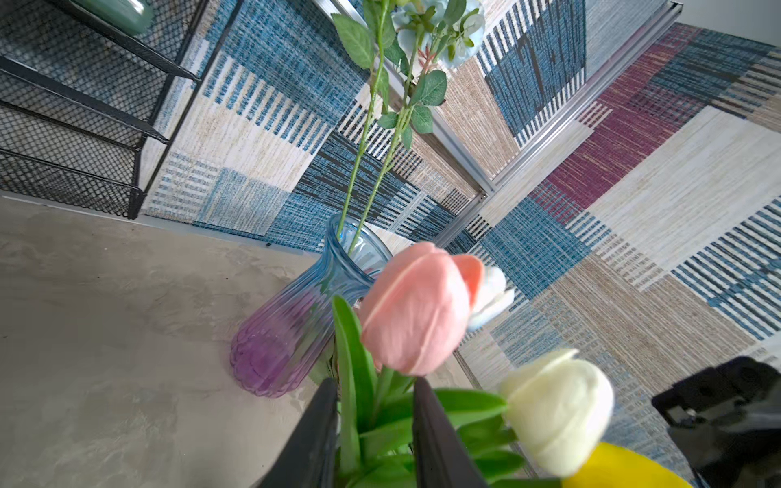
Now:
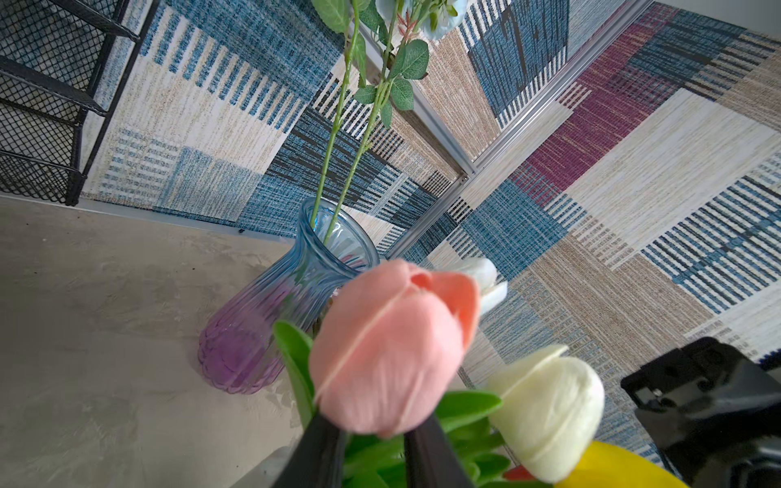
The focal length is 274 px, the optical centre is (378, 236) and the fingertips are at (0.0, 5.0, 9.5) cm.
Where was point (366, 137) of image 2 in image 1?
[387, 158]
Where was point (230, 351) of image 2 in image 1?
[258, 357]
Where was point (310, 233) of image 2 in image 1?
[336, 245]
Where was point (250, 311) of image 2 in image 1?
[277, 319]
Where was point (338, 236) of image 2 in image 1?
[361, 250]
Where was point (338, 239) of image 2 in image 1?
[360, 253]
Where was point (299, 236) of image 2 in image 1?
[326, 249]
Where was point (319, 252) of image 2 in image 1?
[344, 263]
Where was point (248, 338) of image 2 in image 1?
[275, 345]
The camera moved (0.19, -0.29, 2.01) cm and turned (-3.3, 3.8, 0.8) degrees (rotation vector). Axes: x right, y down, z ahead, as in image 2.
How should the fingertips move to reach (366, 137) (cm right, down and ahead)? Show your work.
Match in image 1: (387, 158)
Lens distortion: small
Without the rotation = (387, 158) rotated by (3.3, -3.8, -0.8) degrees = (368, 141)
Parallax in y = 141 - 137 = 4 px, too small to triangulate
Depth ≈ 30.2 cm
Right of the camera ≈ -1.3 cm
Down from the camera ≈ -10.2 cm
From the fingertips = (right, down, depth) - fingertips = (-1.3, -10.2, 30.2) - (0.0, 5.0, 9.5) = (-1.3, -15.2, 20.7) cm
Is that point where the fingertips would close? no
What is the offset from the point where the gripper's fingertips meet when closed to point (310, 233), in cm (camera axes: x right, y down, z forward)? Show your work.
Match in image 1: (336, 245)
Lens distortion: small
Without the rotation = (336, 245) rotated by (3.3, -3.8, -0.8) degrees = (317, 230)
Parallax in x = 317 - 310 = 7 px, too small to triangulate
Depth ≈ 23.5 cm
Right of the camera = (x - centre x) * depth / focal length = (310 - 378) * 23.5 / 274 = -5.8 cm
Down from the camera = (y - centre y) * depth / focal length = (233 - 236) * 23.5 / 274 = -0.3 cm
From the fingertips = (right, down, depth) - fingertips = (-5.8, -0.3, 23.5) - (0.0, 5.0, 9.5) = (-5.8, -5.3, 14.0) cm
Is that point where the fingertips would close? no
